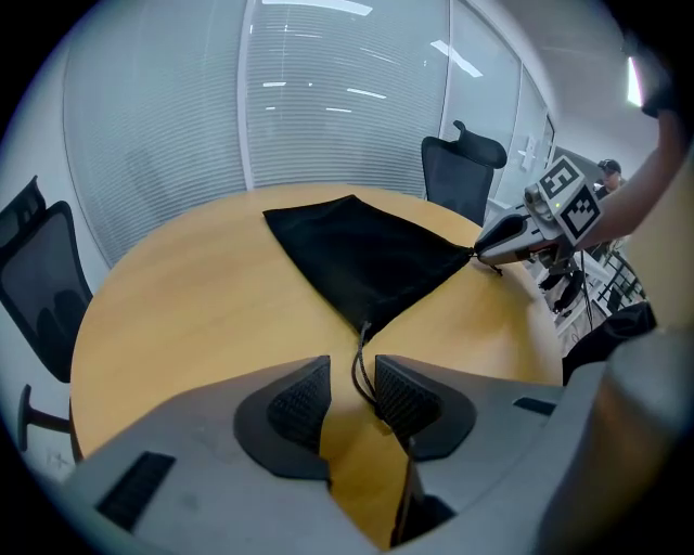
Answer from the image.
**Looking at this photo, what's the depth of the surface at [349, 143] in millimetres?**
roughly 676mm

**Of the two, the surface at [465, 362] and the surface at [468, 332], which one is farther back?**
the surface at [468, 332]

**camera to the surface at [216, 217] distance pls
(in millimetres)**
roughly 340mm

